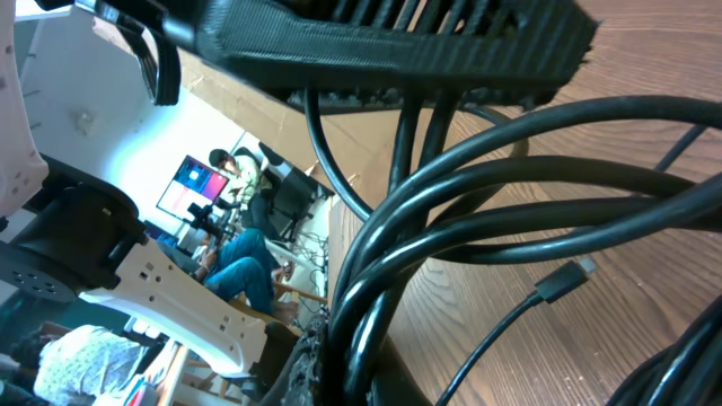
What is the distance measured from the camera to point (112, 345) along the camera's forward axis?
77.14 inches

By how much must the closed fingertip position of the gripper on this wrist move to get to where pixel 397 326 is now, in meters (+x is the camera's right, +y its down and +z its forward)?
(0.055, 0.141, 0.417)

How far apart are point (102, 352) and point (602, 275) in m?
2.38

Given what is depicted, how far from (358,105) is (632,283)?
0.30 m

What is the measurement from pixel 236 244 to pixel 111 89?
8.053 ft

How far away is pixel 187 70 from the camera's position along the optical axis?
81.3cm

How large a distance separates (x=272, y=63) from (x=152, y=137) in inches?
161.05

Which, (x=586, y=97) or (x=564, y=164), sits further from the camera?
(x=586, y=97)

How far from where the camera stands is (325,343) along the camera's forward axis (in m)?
0.07

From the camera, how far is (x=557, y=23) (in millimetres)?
75

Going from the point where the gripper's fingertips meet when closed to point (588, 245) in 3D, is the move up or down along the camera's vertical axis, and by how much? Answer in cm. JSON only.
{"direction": "up", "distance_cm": 2.7}

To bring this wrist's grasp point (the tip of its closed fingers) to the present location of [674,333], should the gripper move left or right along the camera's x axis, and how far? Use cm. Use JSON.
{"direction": "right", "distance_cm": 22.5}

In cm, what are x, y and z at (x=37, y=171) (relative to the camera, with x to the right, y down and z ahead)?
(-24.3, -2.2, 27.5)

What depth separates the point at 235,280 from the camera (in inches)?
73.62

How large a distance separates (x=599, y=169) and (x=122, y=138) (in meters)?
4.30

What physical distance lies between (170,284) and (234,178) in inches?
125.12

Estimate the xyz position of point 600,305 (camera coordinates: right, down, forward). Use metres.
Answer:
(0.205, 0.088, 0.308)

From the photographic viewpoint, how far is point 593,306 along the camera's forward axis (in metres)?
0.31

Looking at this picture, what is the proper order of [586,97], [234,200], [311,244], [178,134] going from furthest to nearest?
1. [178,134]
2. [311,244]
3. [234,200]
4. [586,97]

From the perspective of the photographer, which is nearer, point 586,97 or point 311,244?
point 586,97

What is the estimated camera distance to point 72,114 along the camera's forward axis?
137.03 inches

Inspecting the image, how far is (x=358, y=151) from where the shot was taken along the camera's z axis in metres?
0.95

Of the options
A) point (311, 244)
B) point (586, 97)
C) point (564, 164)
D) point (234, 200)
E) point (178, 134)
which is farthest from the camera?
point (178, 134)

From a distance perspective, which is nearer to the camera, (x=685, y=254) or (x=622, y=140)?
(x=685, y=254)

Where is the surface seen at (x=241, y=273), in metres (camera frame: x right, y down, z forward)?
(-0.600, 0.373, 1.888)

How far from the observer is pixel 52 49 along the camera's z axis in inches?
127.30

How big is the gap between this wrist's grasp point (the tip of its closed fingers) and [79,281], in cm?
30.2
